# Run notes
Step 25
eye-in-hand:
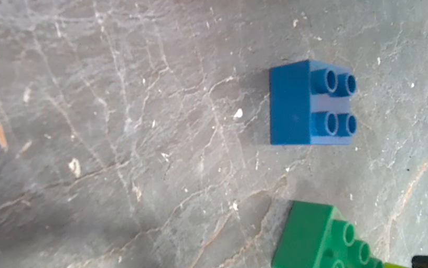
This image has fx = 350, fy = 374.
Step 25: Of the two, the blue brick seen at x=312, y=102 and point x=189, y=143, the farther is the blue brick seen at x=312, y=102.
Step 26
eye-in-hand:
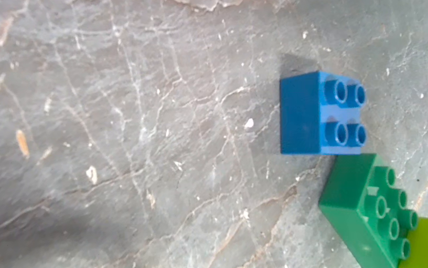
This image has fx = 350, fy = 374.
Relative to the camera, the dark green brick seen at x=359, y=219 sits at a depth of 17.5 cm.
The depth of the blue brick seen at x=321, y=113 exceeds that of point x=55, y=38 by 5.8 cm.
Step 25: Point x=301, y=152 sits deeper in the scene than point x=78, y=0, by 7.7 cm.
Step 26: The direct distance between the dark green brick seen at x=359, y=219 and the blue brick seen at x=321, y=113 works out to 5.5 cm.
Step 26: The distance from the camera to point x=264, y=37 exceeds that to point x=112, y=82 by 5.3 cm.
